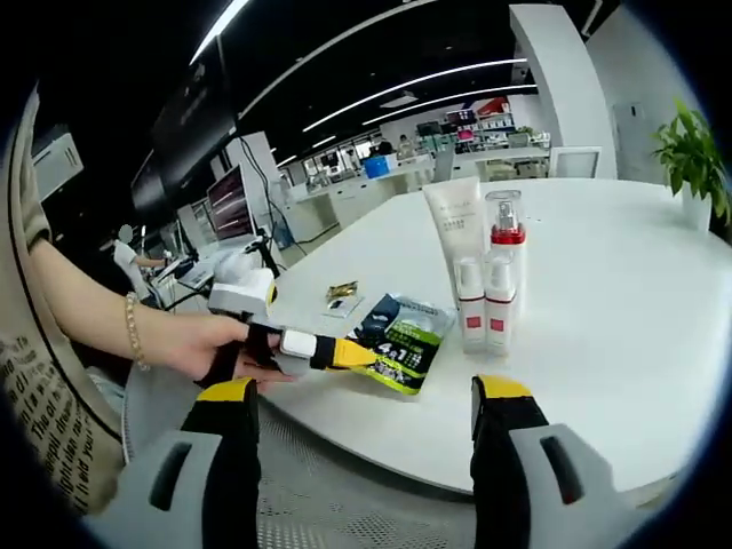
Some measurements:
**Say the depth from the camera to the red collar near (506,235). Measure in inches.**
Estimated at 8.2in.

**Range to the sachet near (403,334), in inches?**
It's about 11.7in away.

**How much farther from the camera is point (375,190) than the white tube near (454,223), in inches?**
Close to 96.5in.

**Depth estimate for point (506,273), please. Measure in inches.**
The camera is 7.4in from point (506,273).

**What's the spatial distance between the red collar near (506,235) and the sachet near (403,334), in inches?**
About 6.8in apart.

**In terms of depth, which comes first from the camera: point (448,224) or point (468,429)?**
Point (468,429) is closer.

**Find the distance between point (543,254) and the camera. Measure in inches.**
14.2in or so.

